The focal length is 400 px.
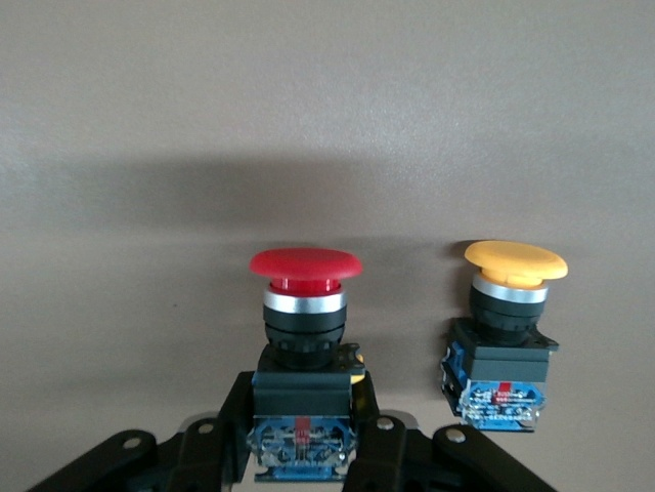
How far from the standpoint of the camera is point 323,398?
132mm

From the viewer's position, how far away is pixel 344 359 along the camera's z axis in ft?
0.472

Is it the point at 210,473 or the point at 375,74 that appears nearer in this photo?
the point at 210,473

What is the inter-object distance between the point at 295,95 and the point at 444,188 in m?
0.075

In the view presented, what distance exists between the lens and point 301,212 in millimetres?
174

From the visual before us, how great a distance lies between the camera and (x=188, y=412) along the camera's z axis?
0.193m

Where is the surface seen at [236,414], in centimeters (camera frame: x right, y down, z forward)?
(-3.0, 5.3, 12.6)

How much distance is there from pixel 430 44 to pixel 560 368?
16.3cm

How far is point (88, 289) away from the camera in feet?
0.588

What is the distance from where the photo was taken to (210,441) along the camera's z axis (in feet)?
0.359

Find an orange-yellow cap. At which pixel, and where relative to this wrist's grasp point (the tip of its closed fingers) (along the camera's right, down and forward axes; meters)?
(516,260), offset (0.083, -0.055, -0.011)

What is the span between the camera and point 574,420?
0.199m

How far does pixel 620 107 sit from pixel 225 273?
0.186 meters

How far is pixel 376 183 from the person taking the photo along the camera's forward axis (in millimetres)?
172

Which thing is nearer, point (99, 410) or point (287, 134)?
point (287, 134)

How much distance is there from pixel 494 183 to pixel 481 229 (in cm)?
2.1

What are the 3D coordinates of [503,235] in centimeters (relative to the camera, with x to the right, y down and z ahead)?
(7.8, -0.6, 17.8)

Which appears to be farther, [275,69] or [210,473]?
[275,69]
